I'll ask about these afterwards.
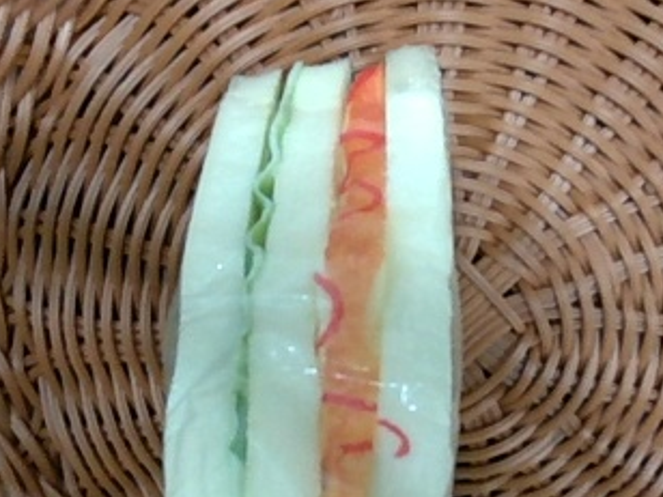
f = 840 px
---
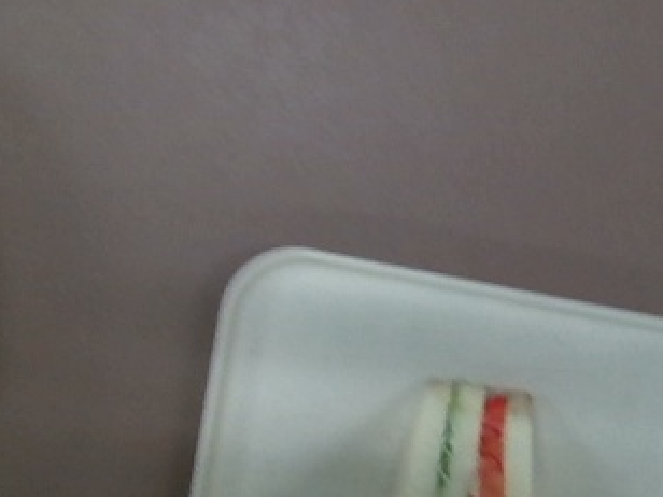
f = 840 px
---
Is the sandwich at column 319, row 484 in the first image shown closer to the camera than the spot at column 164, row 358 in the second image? Yep.
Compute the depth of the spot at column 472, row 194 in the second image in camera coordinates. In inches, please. 14.5 inches.
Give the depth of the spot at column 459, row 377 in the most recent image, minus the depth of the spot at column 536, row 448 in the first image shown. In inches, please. 6.6 inches.
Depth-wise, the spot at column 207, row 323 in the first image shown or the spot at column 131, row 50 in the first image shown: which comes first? The spot at column 207, row 323 in the first image shown.
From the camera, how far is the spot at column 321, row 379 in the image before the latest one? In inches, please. 5.4 inches.
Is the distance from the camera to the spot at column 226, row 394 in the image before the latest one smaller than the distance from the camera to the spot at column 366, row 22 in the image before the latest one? Yep.
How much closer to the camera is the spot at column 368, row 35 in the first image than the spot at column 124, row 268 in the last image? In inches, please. 7.2 inches.
